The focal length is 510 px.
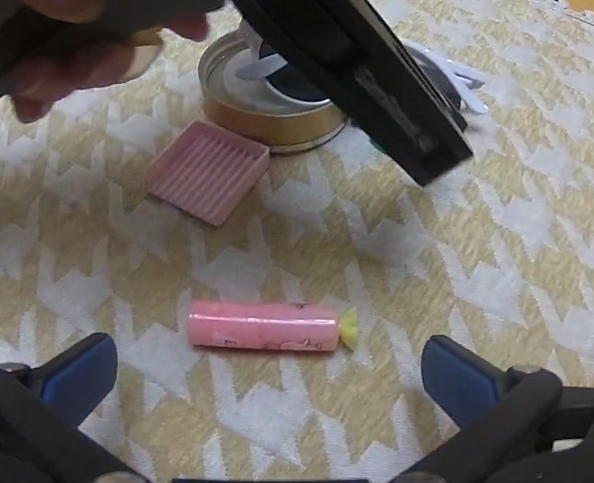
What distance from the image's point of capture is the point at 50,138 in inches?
9.49

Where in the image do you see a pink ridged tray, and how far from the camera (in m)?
[209, 171], 0.220 m

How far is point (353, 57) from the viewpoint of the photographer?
116mm

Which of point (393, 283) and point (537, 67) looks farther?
point (537, 67)

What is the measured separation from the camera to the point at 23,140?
9.48 inches

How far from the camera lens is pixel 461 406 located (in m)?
0.113

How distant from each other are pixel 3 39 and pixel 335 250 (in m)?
0.146

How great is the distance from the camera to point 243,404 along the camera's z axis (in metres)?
0.170

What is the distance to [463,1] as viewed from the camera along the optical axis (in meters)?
0.321

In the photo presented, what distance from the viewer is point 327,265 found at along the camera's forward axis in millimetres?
203

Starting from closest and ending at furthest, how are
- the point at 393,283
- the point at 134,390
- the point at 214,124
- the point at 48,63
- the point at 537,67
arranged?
the point at 48,63, the point at 134,390, the point at 393,283, the point at 214,124, the point at 537,67

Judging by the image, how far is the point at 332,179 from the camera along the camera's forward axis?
0.227 metres

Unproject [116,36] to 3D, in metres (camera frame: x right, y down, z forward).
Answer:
(-0.056, -0.064, 0.143)

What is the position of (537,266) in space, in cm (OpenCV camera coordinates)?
(10.5, 1.1, 20.4)

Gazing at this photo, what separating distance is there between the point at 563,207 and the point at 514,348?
0.082 m

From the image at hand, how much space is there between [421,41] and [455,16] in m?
0.045

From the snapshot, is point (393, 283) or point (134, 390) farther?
point (393, 283)

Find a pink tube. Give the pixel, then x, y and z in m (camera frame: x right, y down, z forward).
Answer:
(262,333), at (-0.012, 0.032, 0.174)

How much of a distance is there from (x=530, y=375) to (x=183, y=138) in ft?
0.609
